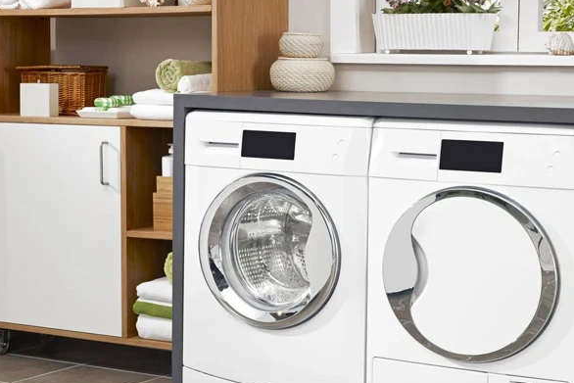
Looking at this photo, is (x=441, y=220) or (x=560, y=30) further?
(x=560, y=30)

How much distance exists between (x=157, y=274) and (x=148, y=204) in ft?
0.77

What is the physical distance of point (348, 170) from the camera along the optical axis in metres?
2.97

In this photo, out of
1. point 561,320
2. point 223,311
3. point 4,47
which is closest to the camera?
point 561,320

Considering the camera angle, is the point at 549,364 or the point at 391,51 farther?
the point at 391,51

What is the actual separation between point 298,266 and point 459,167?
0.65m

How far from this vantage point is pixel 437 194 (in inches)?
112

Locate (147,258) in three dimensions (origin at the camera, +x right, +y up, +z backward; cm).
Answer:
(-45, -21, -367)

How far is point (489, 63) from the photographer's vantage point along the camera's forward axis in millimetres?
3427

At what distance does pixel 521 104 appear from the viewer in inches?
110

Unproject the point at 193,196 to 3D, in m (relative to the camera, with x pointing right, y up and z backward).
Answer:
(-0.27, -0.01, -3.24)

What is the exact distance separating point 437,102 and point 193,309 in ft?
3.09

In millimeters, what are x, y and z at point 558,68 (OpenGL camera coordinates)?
(814, 370, -3352)

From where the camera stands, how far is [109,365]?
12.5 ft

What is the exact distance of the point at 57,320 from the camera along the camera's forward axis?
12.2 feet

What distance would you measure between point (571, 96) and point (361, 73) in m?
0.71

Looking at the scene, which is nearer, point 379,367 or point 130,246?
point 379,367

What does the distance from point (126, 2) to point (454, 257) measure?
1.46 metres

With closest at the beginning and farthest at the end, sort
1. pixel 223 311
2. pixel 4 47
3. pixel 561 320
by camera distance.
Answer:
pixel 561 320
pixel 223 311
pixel 4 47

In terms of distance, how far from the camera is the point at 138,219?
3645 millimetres

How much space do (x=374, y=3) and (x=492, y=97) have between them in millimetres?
705

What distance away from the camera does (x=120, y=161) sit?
11.6ft

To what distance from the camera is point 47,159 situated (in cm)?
368
